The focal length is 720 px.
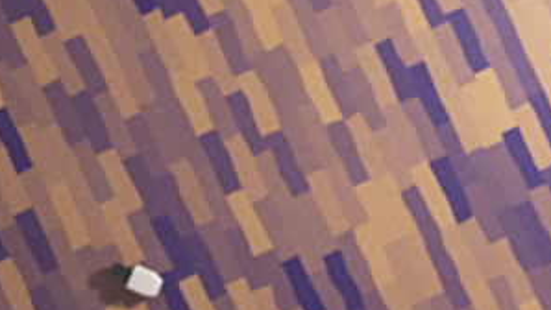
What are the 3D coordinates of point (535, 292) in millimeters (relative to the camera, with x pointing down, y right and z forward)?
(86, 160, 465)

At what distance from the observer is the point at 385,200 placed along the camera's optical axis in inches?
17.89

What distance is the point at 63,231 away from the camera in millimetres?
424

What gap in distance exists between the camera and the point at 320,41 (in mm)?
455

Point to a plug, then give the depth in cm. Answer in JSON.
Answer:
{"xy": [137, 279], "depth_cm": 41.7}

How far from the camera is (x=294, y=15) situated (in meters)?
0.453

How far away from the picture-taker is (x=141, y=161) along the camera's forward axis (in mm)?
434

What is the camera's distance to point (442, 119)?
1.519 ft

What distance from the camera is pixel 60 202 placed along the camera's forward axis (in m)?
0.425

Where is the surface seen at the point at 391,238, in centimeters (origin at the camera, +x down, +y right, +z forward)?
(5.2, 7.1, 45.3)

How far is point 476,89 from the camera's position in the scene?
467mm
